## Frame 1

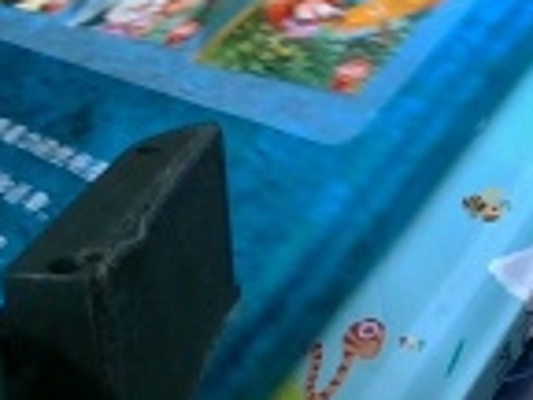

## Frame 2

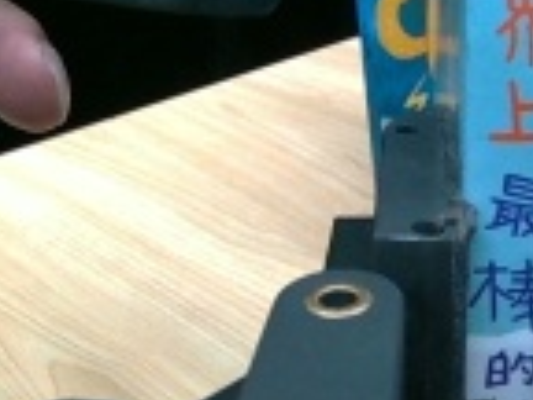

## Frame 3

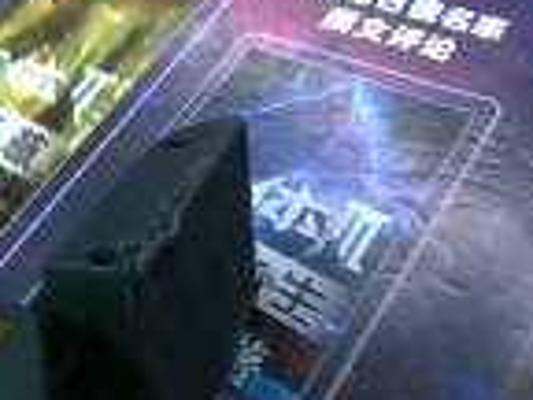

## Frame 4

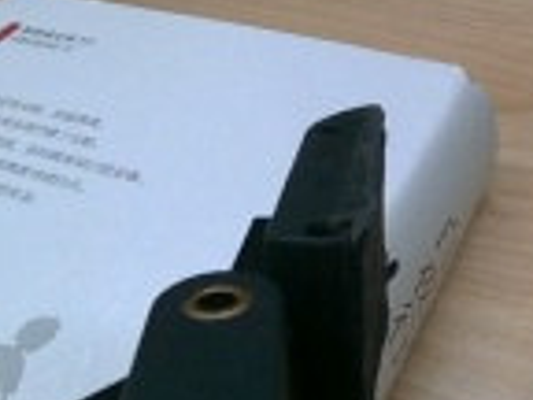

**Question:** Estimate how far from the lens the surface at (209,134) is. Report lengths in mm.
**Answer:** Depth: 186 millimeters.

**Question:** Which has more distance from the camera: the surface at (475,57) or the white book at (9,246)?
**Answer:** That's the surface at (475,57).

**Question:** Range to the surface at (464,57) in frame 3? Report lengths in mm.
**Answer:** 113 millimeters or so.

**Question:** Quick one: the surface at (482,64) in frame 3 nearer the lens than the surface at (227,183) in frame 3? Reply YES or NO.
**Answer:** NO

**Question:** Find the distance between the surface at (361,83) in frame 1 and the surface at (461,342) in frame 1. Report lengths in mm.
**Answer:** About 59 millimeters.

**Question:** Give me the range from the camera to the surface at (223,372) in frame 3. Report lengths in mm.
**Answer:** The depth is 87 millimeters.

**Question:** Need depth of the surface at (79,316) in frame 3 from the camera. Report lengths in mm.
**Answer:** Looks like 71 millimeters.

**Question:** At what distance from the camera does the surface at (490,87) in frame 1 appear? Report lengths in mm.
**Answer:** The depth is 135 millimeters.

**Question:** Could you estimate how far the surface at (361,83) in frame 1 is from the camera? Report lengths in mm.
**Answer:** 147 millimeters from the camera.

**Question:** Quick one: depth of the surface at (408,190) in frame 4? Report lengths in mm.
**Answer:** Roughly 165 millimeters from the viewpoint.

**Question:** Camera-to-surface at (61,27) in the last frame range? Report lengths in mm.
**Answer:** About 232 millimeters.

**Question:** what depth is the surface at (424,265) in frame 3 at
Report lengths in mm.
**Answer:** 94 millimeters or so.

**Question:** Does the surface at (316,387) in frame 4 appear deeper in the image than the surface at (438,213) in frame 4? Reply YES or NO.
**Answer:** NO

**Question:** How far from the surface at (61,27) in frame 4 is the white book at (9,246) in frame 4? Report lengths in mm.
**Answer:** About 84 millimeters apart.

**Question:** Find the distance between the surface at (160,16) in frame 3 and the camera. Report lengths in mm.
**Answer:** Maybe 136 millimeters.

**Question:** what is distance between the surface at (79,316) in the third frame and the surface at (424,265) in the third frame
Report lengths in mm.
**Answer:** Around 41 millimeters.

